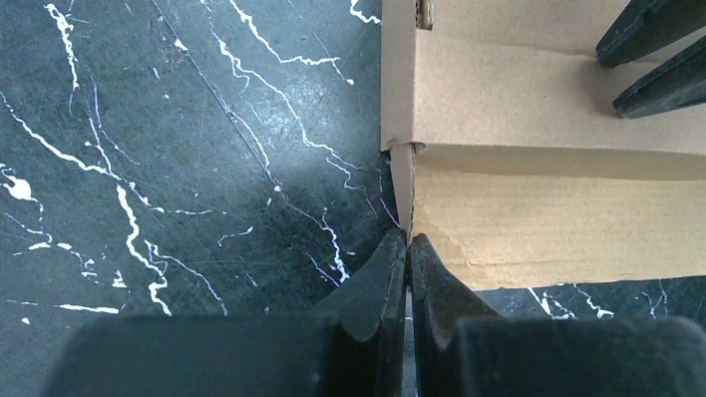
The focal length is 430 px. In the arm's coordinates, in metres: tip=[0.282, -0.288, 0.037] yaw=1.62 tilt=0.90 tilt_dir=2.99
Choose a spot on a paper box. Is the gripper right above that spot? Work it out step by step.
Paper box: at (555, 194)
Where the gripper would land: (397, 234)
Gap right in the picture ≈ 0.066 m
Gap up in the picture ≈ 0.016 m
Picture right, in the arm's axes = (cos(yaw), sin(yaw)) = (cos(1.62), sin(1.62)) = (-0.049, 0.999)
Picture up, in the arm's axes = (-sin(yaw), cos(yaw)) = (-0.999, -0.049)
Move = gap right × picture right + gap up × picture up = 0.066 × (-0.049, 0.999) + 0.016 × (-0.999, -0.049) = (-0.019, 0.065) m
Target = tip + move = (0.282, -0.288) + (-0.019, 0.065) = (0.263, -0.223) m
Length of the move = √((-0.019)² + 0.065²) = 0.068 m
Lined up (within 0.02 m)? 0.068 ≥ 0.02, so no
